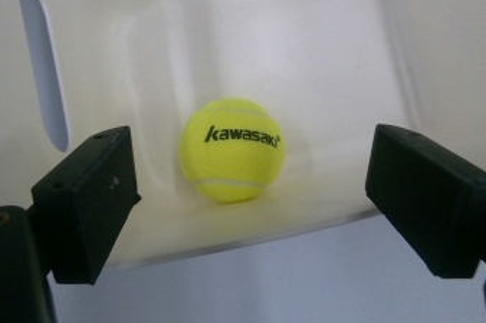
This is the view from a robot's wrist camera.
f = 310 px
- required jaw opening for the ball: 6 centimetres
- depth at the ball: 18 centimetres
